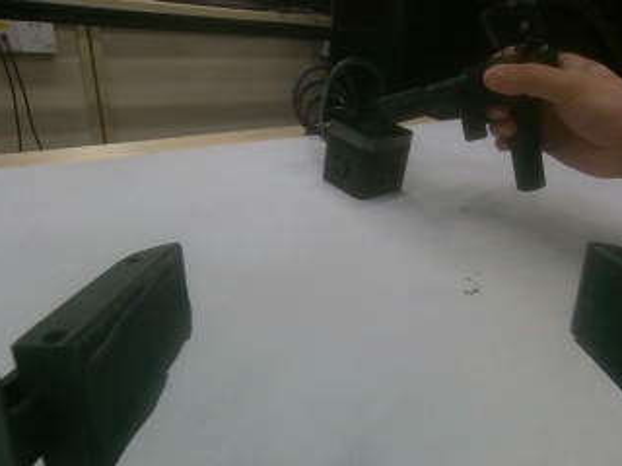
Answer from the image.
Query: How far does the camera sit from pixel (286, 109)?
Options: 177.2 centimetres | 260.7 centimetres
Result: 177.2 centimetres
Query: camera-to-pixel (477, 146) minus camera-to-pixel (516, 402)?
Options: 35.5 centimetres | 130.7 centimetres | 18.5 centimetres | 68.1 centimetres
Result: 35.5 centimetres
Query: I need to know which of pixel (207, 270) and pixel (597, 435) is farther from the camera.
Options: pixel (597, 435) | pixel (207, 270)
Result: pixel (207, 270)
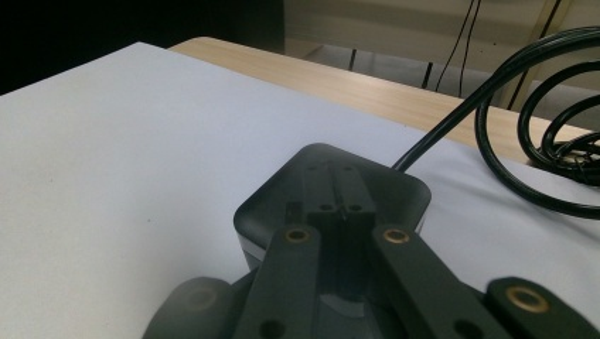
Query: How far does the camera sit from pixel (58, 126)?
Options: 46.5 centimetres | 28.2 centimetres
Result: 28.2 centimetres
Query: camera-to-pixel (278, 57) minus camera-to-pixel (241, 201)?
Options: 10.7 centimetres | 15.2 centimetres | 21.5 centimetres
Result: 21.5 centimetres
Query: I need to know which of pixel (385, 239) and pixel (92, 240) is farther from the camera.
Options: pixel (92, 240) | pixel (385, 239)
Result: pixel (92, 240)
